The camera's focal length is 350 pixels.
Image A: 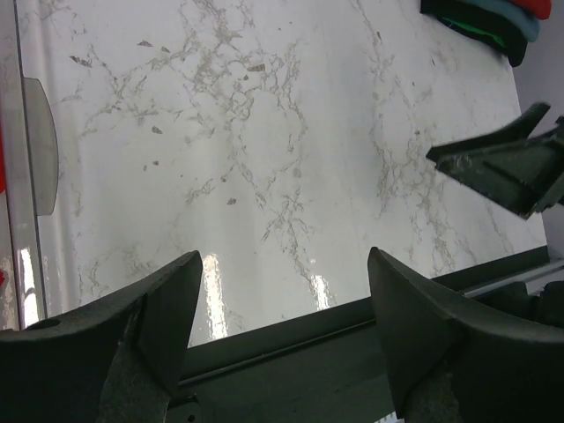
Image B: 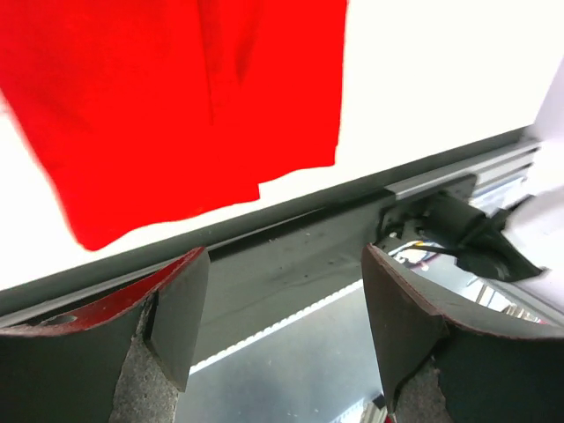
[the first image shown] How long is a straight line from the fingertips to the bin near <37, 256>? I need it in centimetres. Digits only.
24.5
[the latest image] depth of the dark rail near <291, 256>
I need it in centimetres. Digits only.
34.7
